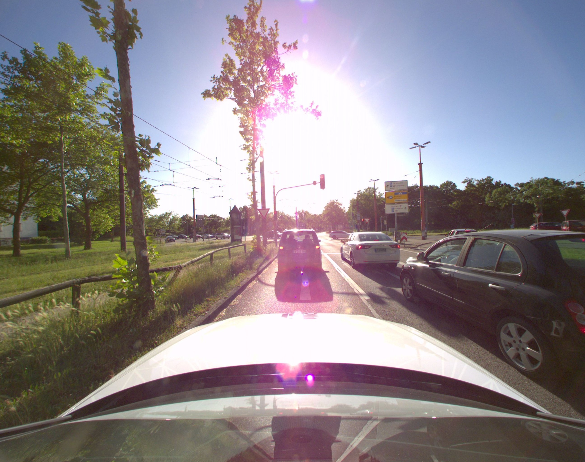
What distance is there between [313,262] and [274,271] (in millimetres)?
1549

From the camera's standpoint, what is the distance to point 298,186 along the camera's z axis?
17715 millimetres

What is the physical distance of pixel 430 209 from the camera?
61.3m

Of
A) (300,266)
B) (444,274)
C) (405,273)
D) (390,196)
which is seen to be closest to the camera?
(444,274)

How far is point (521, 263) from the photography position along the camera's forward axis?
8.02 feet

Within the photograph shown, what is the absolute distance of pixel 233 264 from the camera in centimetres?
781

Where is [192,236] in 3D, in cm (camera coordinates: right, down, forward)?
(-2435, 165, 5136)

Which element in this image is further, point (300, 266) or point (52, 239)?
point (52, 239)

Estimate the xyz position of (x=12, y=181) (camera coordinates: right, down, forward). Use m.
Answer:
(-30.06, -5.09, 23.16)

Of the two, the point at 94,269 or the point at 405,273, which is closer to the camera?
the point at 405,273

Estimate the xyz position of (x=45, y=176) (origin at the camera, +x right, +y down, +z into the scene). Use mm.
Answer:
(-26282, -5522, 22865)

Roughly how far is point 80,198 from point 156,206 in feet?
27.1

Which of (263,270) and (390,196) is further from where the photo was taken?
(390,196)

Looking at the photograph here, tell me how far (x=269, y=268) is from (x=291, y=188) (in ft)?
32.7

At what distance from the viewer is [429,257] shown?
4.12 meters

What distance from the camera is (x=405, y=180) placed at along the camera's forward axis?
71.8 feet

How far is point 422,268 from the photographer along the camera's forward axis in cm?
424

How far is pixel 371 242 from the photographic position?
815 cm

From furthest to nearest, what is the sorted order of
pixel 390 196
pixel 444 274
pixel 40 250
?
1. pixel 40 250
2. pixel 390 196
3. pixel 444 274

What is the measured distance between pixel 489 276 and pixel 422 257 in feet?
4.75

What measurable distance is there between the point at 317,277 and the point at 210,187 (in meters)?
19.0

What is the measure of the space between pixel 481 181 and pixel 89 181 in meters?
83.7

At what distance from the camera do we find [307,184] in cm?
1762
